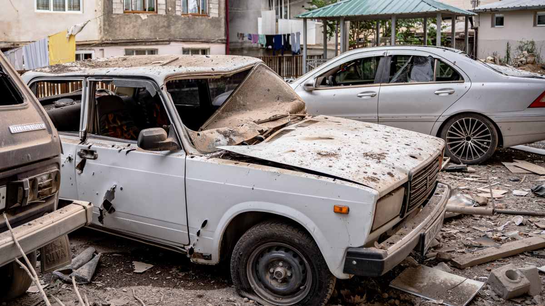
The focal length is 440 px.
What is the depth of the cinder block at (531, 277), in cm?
333.8
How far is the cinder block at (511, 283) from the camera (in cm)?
327.5
